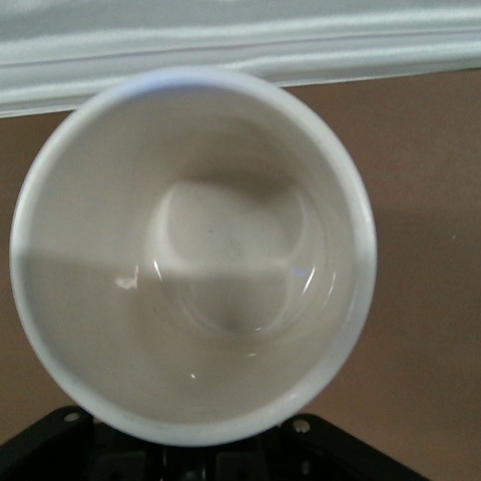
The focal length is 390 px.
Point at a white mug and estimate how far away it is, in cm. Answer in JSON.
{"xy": [193, 235], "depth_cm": 18.5}
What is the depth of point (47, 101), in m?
0.288
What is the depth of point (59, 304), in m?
0.112
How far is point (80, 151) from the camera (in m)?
0.109
